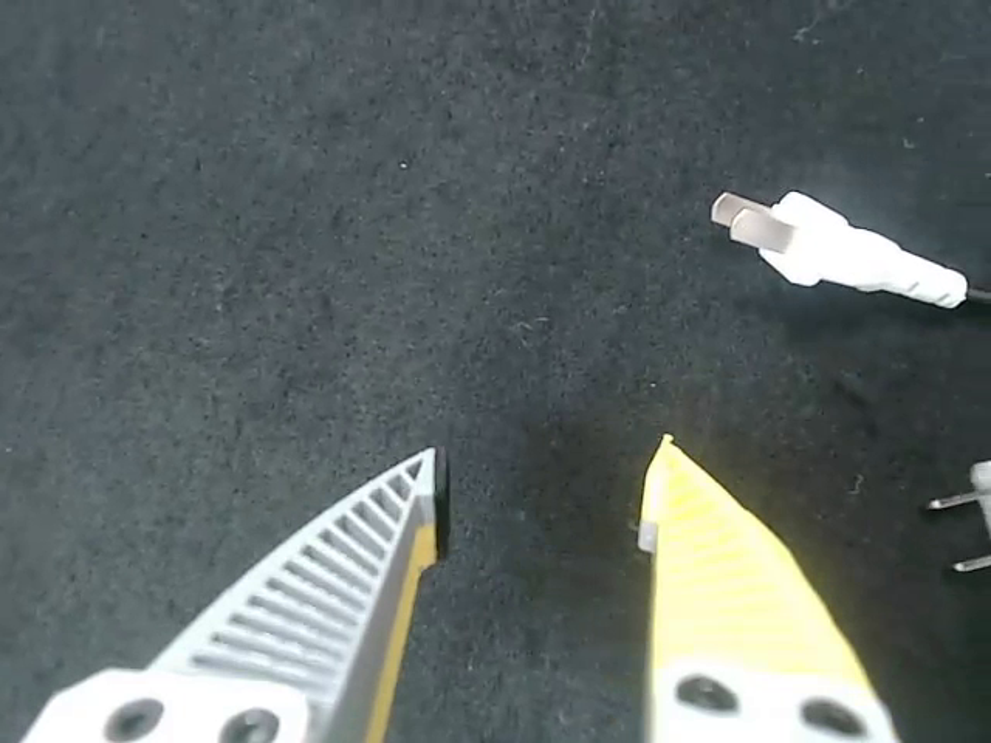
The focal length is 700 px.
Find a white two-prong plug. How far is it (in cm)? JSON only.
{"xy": [836, 249], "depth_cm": 14.3}
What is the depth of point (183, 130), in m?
0.163
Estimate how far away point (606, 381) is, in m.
0.155
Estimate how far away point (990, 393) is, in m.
0.151
